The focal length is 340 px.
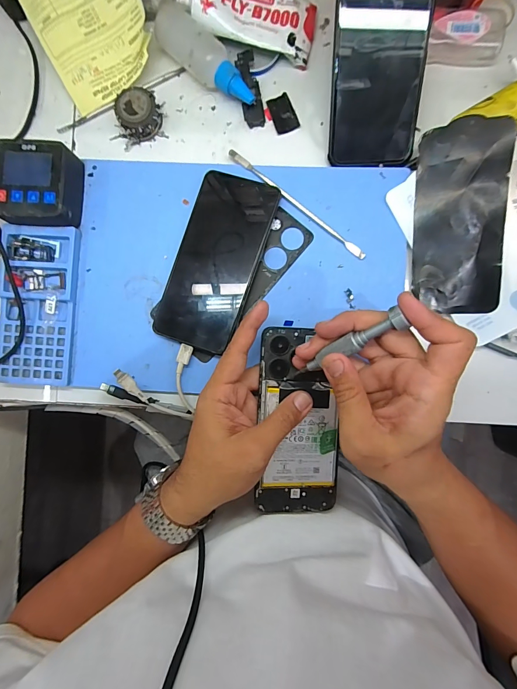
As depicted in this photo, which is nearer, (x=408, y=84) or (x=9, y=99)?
(x=408, y=84)

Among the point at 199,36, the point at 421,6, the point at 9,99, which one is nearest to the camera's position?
the point at 421,6

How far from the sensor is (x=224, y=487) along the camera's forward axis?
25.5cm

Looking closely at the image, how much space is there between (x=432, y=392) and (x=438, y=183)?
0.20m

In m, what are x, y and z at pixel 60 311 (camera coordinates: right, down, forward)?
(-0.188, -0.031, 0.318)

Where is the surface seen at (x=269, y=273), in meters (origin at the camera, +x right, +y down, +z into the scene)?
(0.011, -0.067, 0.317)

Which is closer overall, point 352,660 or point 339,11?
point 352,660

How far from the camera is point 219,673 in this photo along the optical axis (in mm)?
192

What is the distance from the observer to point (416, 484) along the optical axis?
0.793 ft

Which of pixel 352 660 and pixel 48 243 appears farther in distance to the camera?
pixel 48 243

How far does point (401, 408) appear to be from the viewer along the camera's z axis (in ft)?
0.73

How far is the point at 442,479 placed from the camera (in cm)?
25.0

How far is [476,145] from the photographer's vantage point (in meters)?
0.29

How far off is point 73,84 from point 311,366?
355mm

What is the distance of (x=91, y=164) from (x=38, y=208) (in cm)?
7.2

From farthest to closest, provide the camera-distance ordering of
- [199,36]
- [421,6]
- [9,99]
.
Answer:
[9,99] → [199,36] → [421,6]

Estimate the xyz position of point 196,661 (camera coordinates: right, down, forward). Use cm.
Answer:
(-3.7, 19.1, 20.2)

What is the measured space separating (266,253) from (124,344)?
0.16 meters

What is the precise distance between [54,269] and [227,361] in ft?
0.65

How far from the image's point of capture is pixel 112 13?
1.017 ft

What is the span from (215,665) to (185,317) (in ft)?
0.80

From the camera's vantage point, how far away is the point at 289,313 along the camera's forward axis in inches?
12.45

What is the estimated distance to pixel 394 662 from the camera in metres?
0.21
